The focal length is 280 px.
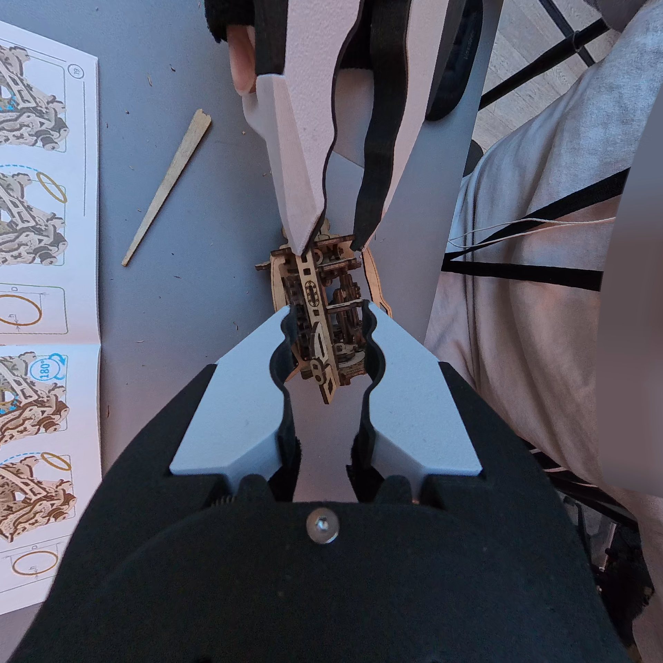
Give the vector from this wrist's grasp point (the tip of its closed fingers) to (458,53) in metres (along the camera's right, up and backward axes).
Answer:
(0.105, 0.216, -0.078)

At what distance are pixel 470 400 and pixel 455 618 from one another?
51 millimetres

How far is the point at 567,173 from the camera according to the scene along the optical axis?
0.714 feet

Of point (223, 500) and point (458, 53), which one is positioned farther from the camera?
point (458, 53)

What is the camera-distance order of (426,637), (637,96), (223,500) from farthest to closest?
(637,96), (223,500), (426,637)

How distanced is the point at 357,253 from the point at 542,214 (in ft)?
0.51

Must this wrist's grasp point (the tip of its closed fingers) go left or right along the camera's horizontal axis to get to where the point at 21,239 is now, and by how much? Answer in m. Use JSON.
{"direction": "left", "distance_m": 0.153}

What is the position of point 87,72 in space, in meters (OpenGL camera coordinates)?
(-0.126, 0.134, -0.144)

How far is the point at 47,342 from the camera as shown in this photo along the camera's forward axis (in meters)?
0.15

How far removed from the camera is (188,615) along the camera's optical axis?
0.04m

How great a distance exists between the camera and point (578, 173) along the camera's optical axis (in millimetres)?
213

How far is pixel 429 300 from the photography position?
0.28m

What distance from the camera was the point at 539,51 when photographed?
1372 mm

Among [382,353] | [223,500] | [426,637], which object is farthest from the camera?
[382,353]

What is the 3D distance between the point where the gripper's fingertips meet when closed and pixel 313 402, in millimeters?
108

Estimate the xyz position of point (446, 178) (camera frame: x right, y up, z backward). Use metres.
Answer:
(0.110, 0.147, -0.267)

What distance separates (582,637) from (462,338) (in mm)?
296

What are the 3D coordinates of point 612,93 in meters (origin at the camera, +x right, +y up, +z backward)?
(0.196, 0.166, -0.194)

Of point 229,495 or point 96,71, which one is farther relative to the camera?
point 96,71

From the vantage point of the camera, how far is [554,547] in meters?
0.05

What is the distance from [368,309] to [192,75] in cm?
17.9

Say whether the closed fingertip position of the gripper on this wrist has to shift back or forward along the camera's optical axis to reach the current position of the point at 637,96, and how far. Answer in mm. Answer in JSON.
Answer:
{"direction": "forward", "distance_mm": 35}

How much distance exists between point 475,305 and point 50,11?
353 mm

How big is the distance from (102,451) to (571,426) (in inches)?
13.10

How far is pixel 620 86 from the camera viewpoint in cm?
19.1

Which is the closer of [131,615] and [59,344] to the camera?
[131,615]

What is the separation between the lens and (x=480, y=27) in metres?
0.24
